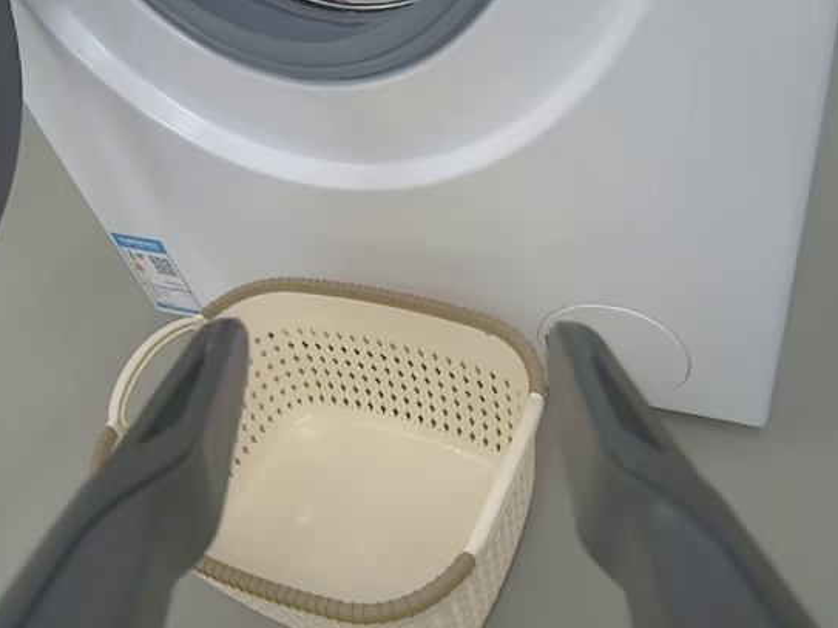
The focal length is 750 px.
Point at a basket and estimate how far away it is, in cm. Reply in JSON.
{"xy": [380, 488], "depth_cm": 57.2}
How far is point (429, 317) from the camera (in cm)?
52.5
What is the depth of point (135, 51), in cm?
53.7
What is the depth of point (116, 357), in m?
0.738
